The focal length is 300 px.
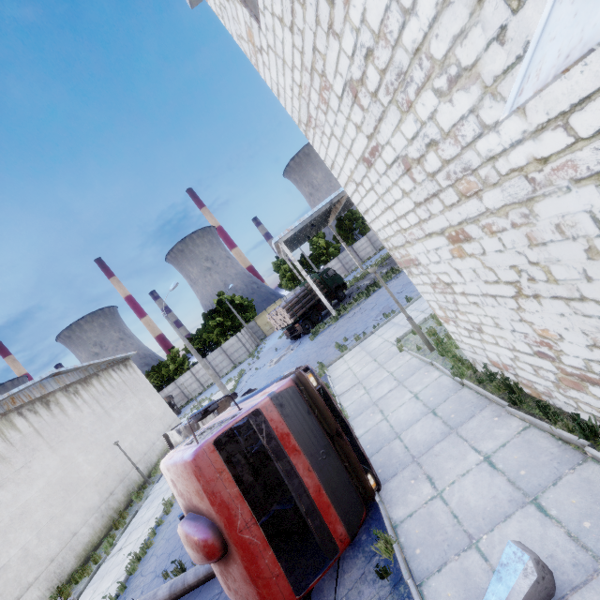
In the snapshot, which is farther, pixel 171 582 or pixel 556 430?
pixel 171 582

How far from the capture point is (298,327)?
88.2 feet

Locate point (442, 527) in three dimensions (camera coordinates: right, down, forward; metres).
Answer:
(2.21, 3.54, 4.67)

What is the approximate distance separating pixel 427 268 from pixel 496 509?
404 centimetres

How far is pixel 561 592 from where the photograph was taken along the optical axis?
3.25 m

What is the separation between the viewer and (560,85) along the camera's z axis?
2117 millimetres

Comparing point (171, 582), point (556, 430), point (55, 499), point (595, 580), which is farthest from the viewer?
point (55, 499)

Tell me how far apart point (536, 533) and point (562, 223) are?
3874 millimetres

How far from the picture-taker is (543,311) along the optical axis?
384cm

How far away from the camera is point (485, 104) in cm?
269

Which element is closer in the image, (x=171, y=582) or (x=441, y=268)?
(x=441, y=268)

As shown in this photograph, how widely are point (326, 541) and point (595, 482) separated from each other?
398 centimetres

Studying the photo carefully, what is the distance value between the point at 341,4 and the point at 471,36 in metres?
1.79

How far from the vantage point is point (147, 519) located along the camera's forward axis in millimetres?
13367

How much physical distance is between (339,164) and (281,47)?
223 cm

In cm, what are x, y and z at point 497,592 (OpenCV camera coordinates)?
(209, 309, 317)

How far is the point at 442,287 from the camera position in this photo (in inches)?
235

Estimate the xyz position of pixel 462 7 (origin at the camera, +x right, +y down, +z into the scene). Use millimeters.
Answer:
(1261, -2272, 2326)

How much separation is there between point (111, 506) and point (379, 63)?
21846 mm

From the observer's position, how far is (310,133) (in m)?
6.61

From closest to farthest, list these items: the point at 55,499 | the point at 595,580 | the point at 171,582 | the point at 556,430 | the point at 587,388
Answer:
1. the point at 595,580
2. the point at 587,388
3. the point at 556,430
4. the point at 171,582
5. the point at 55,499

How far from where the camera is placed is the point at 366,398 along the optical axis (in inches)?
386

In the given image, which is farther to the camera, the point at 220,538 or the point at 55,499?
the point at 55,499
